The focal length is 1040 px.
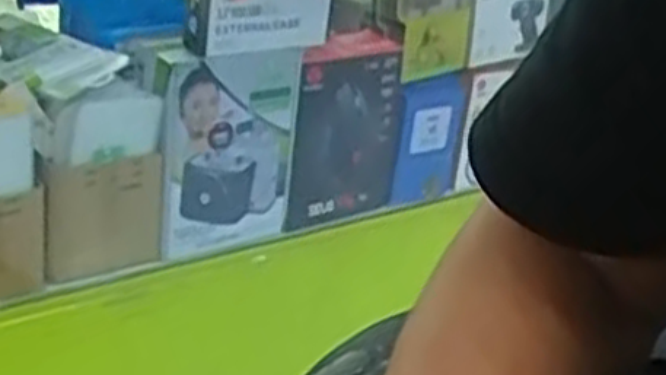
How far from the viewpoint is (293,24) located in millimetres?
1062

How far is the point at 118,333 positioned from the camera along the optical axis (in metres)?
1.041

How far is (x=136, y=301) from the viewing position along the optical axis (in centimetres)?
103.3

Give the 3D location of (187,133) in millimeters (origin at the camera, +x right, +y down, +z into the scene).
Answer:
(-141, -52, 1006)

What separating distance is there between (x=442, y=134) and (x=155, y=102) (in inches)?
15.53

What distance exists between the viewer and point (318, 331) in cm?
121.7

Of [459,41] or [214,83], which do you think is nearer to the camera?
[214,83]

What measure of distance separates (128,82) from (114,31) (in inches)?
4.89

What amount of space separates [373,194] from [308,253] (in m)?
0.106

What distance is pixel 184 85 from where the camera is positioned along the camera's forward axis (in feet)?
3.240

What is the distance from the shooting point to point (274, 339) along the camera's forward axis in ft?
3.880

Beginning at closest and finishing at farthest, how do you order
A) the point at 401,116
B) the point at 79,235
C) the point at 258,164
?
the point at 79,235 < the point at 258,164 < the point at 401,116

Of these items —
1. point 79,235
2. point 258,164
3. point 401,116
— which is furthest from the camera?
point 401,116

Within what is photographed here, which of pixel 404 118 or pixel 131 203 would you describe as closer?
pixel 131 203

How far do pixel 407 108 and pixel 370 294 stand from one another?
0.736 feet

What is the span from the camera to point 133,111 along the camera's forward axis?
0.965 metres

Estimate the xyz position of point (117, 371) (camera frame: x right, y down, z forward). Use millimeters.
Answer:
(-220, 187, 1062)

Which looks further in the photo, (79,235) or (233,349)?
(233,349)

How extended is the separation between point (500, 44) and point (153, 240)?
1.649 feet

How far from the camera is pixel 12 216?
0.905m

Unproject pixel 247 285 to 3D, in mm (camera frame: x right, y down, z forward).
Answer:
(-93, 105, 1123)

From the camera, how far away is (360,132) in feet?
3.813

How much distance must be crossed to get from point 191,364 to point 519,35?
0.554 meters
